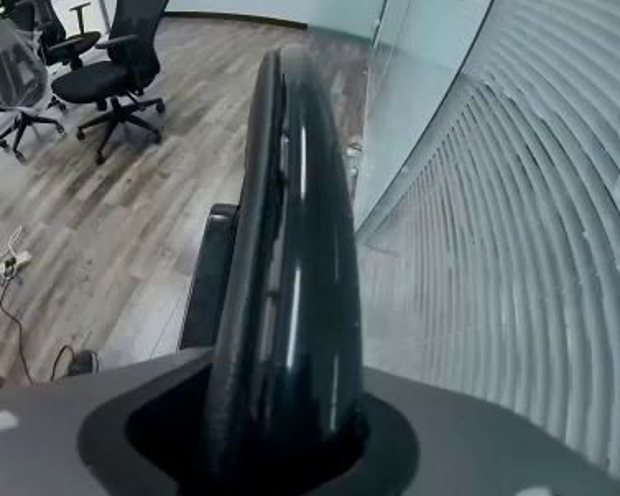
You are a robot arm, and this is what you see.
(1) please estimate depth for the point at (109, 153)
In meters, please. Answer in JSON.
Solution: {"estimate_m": 1.239}
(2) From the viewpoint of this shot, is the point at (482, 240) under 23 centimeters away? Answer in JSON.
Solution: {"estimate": false}
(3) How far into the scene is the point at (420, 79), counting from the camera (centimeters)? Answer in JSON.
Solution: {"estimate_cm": 81.1}
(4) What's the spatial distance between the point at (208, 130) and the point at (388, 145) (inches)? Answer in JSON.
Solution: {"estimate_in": 46.8}
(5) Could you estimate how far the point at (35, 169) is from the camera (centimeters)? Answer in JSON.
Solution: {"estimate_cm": 104.8}
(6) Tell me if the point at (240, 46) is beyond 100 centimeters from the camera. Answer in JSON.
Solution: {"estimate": true}
